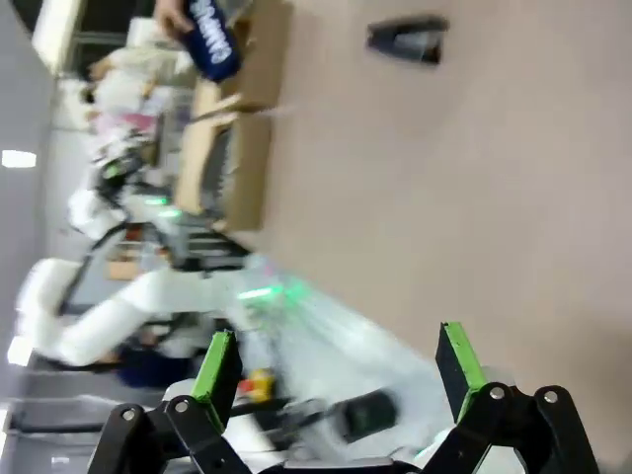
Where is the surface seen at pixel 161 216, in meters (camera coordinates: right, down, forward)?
(-1.075, -0.192, 2.344)

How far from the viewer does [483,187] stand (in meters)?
0.331

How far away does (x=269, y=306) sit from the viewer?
1.016m

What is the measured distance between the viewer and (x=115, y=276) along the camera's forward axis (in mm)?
3063

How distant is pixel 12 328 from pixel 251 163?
4.271 m

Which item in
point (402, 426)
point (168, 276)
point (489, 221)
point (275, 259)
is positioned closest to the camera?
point (489, 221)

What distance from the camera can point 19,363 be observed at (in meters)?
2.994

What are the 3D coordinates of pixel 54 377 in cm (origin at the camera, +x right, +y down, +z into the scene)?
(-305.8, 156.1, 321.6)

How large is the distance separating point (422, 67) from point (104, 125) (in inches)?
188.24

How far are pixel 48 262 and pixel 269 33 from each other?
0.851 meters

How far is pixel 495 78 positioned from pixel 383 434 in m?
0.637

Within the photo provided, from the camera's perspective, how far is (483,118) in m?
0.324

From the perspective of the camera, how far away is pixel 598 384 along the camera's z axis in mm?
225

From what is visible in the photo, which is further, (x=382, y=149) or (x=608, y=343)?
(x=382, y=149)

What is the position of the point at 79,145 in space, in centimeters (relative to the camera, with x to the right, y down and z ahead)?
(-401.8, -167.5, 503.3)

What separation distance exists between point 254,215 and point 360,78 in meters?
0.383

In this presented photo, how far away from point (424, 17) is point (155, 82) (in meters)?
2.760

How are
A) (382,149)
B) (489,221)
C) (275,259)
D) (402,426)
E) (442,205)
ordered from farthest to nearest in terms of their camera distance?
1. (275,259)
2. (402,426)
3. (382,149)
4. (442,205)
5. (489,221)

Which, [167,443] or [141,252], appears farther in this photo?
[141,252]

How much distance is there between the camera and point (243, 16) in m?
0.680

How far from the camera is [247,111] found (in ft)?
2.432

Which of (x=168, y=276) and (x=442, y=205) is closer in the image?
(x=442, y=205)

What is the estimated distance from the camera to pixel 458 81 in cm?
34.4
